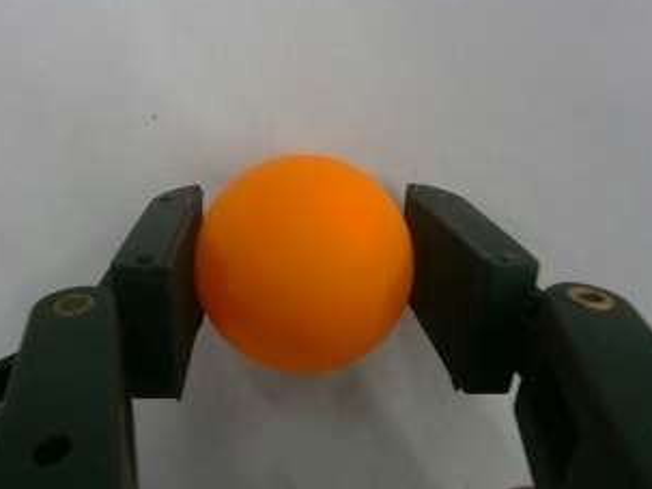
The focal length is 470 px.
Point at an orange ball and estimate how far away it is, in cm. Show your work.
Position in the image: (304, 253)
Edge pixels: (196, 263), (412, 263)
Apparent span = 412 - 196 = 216 px
Real span ≈ 3.8 cm
Distance = focal length × real span / apparent span = 470 × 3.8 / 216 = 8.3 cm
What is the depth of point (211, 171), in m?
0.109
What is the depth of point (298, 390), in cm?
11.1
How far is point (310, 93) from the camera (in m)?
0.109
